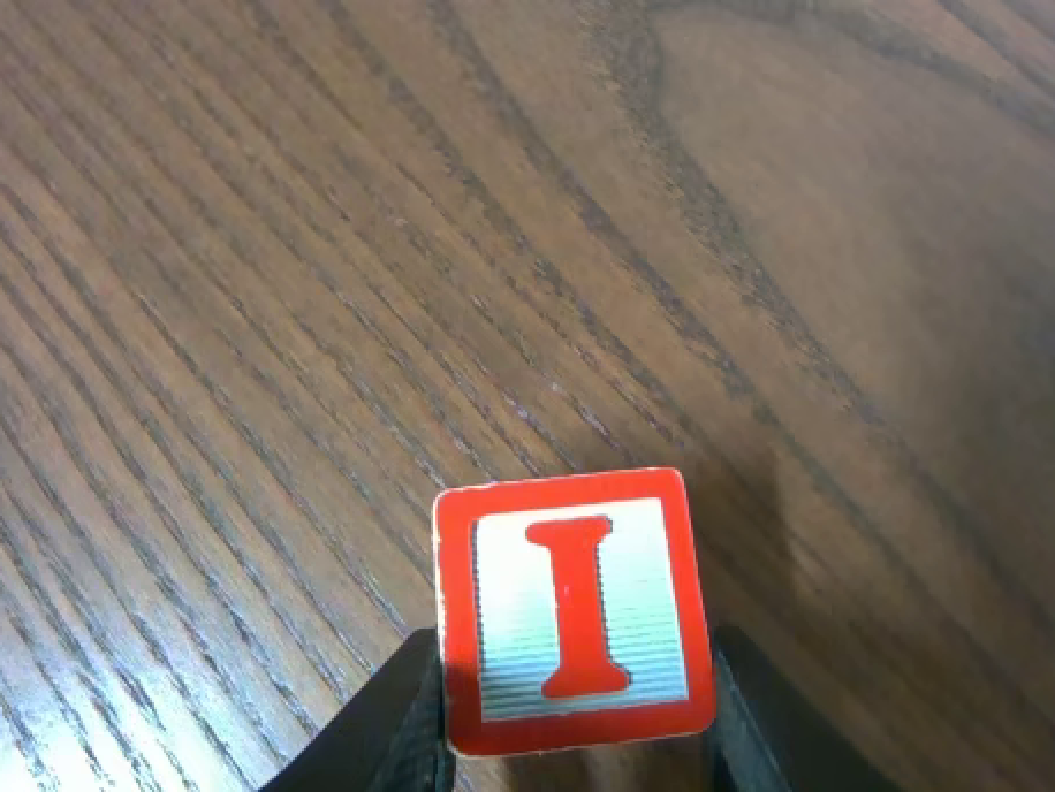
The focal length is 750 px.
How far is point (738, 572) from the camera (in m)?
0.112
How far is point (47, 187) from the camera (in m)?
0.132
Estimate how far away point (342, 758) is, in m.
0.064
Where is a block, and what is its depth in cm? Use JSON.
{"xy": [577, 655], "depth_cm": 8.5}
